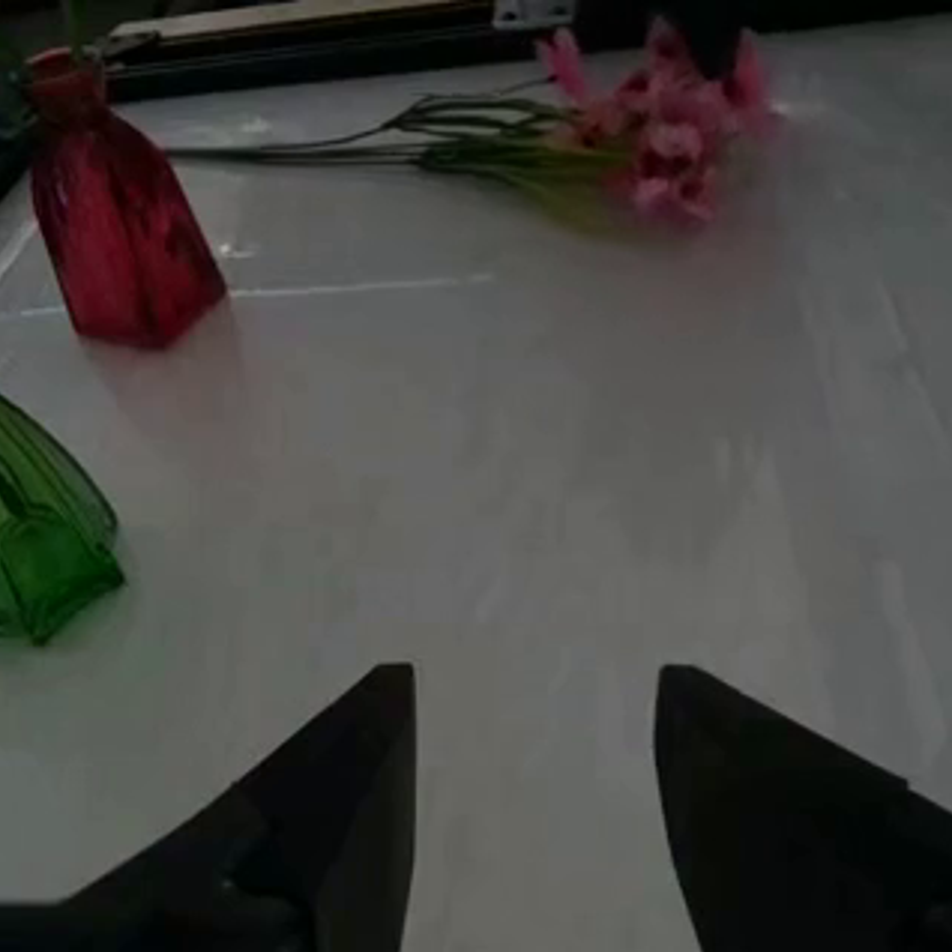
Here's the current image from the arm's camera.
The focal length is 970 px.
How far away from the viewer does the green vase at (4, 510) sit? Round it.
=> 29 cm.
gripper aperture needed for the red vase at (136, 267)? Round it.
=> 6 cm.
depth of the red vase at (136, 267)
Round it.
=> 39 cm.
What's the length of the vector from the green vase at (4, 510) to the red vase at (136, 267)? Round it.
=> 15 cm.
